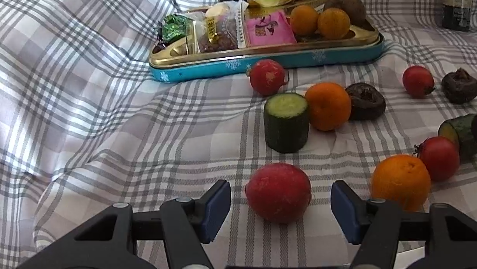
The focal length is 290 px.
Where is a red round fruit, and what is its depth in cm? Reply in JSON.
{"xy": [278, 192], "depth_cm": 16.5}
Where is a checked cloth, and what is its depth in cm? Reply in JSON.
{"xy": [84, 98], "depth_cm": 28.0}
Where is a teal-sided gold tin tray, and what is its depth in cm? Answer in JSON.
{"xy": [214, 67], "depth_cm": 32.0}
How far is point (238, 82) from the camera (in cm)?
31.3
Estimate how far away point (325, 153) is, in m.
0.227
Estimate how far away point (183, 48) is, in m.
0.335
